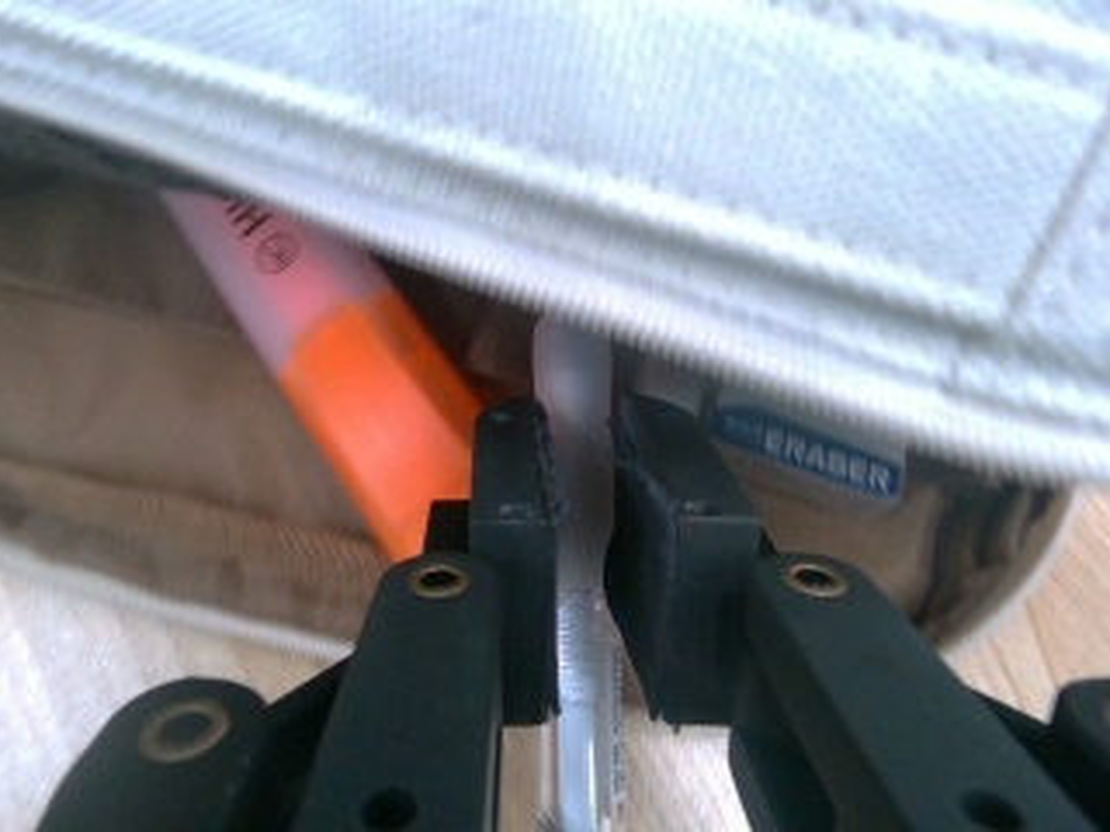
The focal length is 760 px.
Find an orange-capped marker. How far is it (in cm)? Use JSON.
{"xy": [383, 400], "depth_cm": 11.3}
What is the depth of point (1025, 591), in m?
0.111
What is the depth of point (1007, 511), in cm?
11.8
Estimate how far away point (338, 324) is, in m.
0.116
